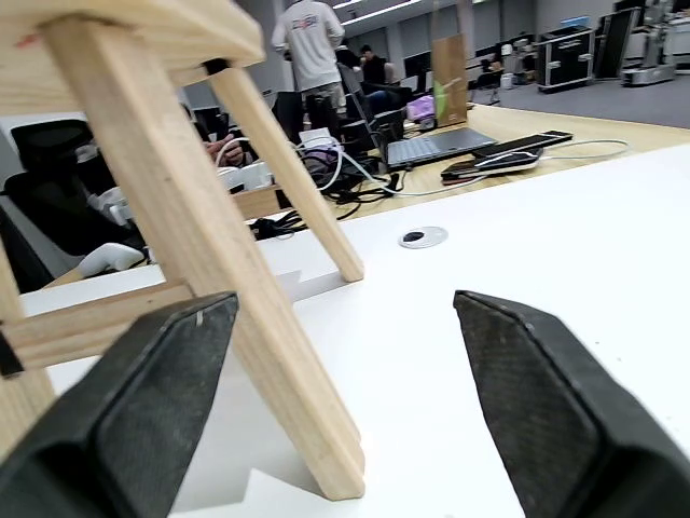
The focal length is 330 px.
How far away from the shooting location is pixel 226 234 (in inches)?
5.26

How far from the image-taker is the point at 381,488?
6.27 inches

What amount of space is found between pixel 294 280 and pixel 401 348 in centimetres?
17.1

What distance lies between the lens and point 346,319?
0.928 ft

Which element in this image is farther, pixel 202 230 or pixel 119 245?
pixel 119 245

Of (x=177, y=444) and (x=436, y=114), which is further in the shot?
(x=436, y=114)

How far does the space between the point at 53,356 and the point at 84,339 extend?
0.02m

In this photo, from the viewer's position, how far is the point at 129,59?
0.390 feet

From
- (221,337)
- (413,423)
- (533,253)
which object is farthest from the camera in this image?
(533,253)

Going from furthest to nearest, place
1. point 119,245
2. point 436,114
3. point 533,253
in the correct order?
point 436,114
point 119,245
point 533,253

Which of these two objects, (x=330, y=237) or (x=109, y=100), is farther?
(x=330, y=237)

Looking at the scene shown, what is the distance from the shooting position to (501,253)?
310 mm

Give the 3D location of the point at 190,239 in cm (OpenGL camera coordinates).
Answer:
(-5.9, 1.5, -12.4)

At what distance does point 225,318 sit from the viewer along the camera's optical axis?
0.09m

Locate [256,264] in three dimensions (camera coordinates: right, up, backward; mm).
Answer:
(-40, 6, -146)

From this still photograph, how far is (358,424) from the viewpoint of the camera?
19.2 cm

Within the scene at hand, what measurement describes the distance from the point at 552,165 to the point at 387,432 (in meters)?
0.51

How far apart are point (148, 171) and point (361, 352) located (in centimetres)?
17.9

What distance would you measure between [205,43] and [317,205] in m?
0.15

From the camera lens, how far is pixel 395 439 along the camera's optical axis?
17.9cm

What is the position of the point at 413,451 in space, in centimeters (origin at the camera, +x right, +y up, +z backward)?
(3.6, -9.0, -17.0)

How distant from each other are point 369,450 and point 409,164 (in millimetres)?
663

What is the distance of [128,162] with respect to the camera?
0.12 m
